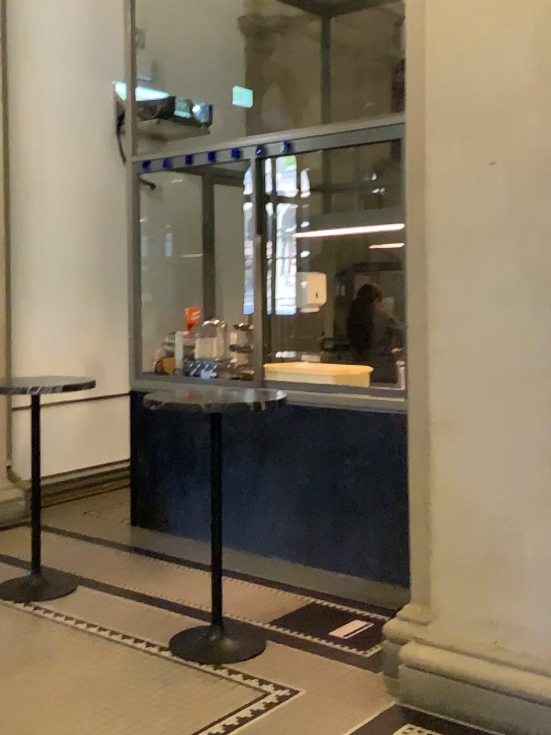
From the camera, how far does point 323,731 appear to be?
3389mm

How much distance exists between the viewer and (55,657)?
13.2ft

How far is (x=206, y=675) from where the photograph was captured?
12.7ft

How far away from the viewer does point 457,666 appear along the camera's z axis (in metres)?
3.53

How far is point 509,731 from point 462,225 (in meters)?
1.81

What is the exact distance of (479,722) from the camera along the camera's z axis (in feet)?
11.4

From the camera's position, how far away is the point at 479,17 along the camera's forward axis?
3369 millimetres

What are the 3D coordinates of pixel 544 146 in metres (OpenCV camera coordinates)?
(0.95, -0.78, 3.27)

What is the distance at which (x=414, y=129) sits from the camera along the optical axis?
143 inches

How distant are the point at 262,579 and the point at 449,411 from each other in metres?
1.96

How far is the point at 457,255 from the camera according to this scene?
3.49 m

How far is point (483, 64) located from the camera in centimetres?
337

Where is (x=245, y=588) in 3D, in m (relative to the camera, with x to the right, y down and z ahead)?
(-0.16, 1.16, 4.94)

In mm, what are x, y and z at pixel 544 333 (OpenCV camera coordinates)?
(954, -124, 3327)
